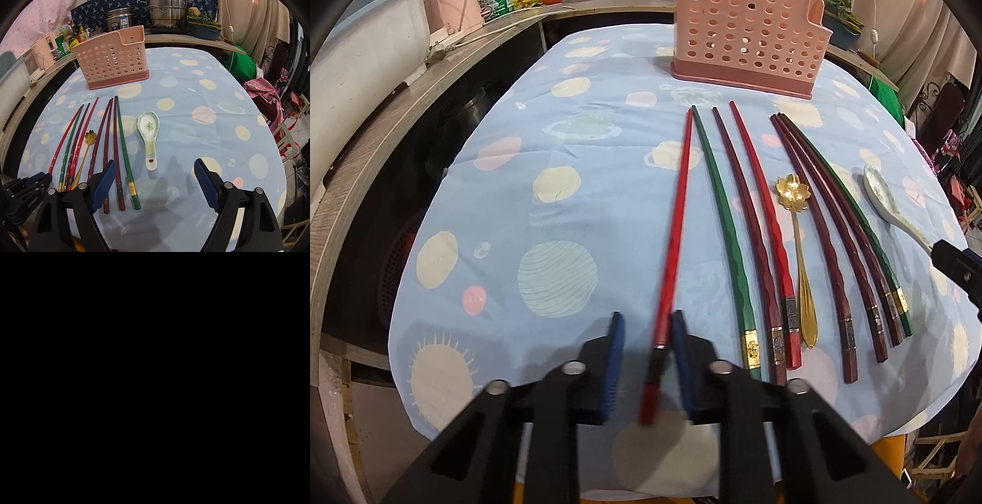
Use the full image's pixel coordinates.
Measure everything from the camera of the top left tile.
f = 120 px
Q1. dist the white spoon located at <148, 132> to the spot at pixel <133, 199>?
A1. Roughly 109 mm

Q2. Which is the far one, the spot at pixel <133, 199> or the blue cloth located at <193, 101>?
A2. The blue cloth located at <193, 101>

Q3. Checking: how far is the blue cloth located at <193, 101> from the spot at pixel <127, 125>?
A3. Roughly 143 mm

Q4. How far back from the lens is the spot at pixel <105, 39>?
A4. Roughly 194 mm

Q5. Distance of the white spoon located at <148, 132> from the lens?
A5. Roughly 199 mm

Q6. Depth difference? the spot at pixel <239, 97> vs. the spot at pixel <99, 183>.
A6. Roughly 172 mm

Q7. How far away from the viewer does the spot at pixel <207, 58> sit?
A7. Roughly 396 mm

Q8. camera to the spot at pixel <83, 67> distance pls
A8. Roughly 250 mm

